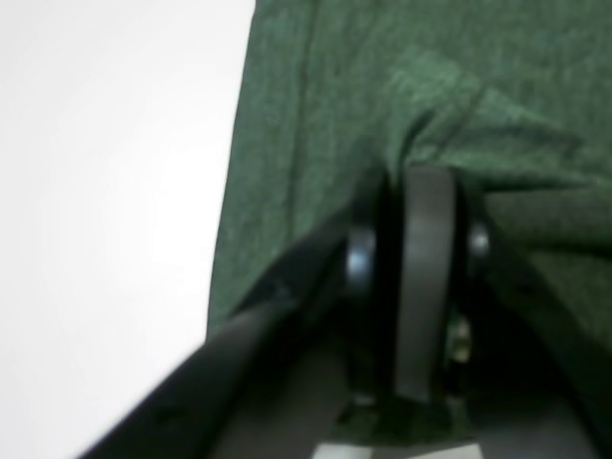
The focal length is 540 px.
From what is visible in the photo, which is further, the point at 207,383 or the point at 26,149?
the point at 26,149

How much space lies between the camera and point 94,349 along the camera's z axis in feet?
0.53

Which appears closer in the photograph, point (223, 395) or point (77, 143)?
point (223, 395)

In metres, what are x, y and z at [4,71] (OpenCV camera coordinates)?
(-0.091, -0.049, 0.191)

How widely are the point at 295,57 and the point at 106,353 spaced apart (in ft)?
0.33

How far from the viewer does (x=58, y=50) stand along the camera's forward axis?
0.19m

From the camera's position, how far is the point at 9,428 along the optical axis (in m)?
0.16

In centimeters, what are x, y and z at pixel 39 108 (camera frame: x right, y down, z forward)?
(-7.9, -3.7, 18.5)

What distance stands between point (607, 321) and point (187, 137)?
132 mm

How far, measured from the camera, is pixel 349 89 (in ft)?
0.55

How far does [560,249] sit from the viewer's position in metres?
0.14

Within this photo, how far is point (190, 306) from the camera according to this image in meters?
0.16

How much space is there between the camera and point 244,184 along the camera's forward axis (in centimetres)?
16.6

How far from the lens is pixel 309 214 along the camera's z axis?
160mm

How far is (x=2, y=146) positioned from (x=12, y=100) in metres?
0.01

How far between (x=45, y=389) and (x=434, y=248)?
0.12 meters

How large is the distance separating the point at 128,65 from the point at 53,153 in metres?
0.04

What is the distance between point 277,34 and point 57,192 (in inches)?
3.19

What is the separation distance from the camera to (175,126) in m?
0.18

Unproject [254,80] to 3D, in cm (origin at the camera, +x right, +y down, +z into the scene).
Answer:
(-1.5, -4.6, 17.5)

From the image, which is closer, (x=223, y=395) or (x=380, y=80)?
(x=223, y=395)
